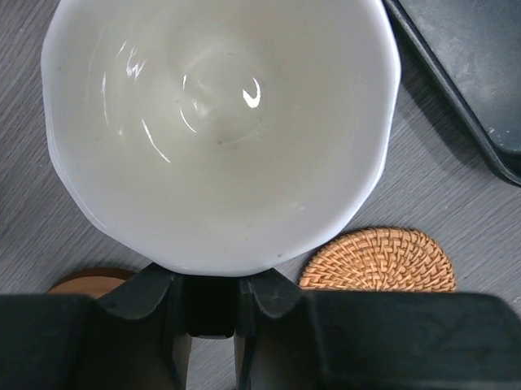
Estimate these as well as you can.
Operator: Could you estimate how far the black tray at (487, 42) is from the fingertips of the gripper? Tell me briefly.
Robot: About 175 mm straight-line.
